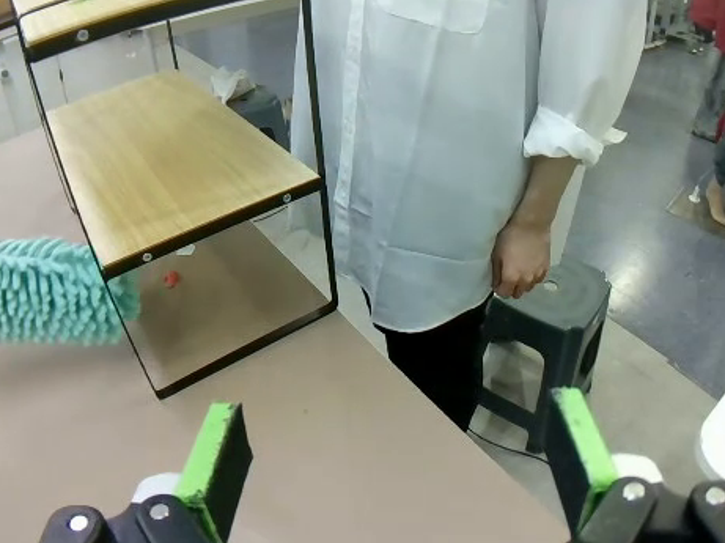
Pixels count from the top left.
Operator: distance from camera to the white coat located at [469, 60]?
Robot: 21.6 in.
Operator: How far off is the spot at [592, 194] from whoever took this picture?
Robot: 87.8 in.
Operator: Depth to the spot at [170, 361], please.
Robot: 21.6 in.
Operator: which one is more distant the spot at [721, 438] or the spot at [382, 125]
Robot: The spot at [382, 125].
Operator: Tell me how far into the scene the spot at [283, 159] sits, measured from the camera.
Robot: 20.3 in.
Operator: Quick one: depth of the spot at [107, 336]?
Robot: 20.6 in.
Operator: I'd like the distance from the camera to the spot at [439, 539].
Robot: 15.8 in.
